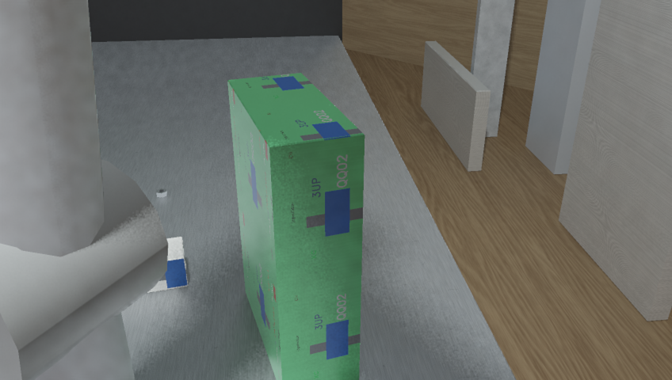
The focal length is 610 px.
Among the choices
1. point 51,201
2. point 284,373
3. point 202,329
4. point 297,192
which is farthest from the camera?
point 202,329

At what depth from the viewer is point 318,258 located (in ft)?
1.450

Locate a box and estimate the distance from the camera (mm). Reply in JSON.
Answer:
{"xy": [299, 224], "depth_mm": 424}

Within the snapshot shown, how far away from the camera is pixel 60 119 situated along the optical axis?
0.255 metres

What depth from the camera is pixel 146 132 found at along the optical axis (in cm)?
101.1

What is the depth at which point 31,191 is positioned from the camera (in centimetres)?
26.1

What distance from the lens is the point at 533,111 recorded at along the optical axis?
2652 mm

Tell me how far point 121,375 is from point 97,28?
55.12 inches

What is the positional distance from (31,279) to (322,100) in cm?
25.9

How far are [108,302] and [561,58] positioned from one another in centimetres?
236.8

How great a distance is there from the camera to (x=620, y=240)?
1776 mm

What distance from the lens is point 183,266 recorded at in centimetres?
61.8

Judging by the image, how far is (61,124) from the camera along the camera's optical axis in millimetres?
256

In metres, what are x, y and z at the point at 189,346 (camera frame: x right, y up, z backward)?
(-0.133, -0.142, -0.550)

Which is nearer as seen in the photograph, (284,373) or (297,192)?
(297,192)

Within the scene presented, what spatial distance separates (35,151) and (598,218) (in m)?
1.894

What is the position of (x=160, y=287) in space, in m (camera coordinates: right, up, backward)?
(-0.180, -0.100, -0.621)

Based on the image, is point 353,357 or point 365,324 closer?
point 353,357
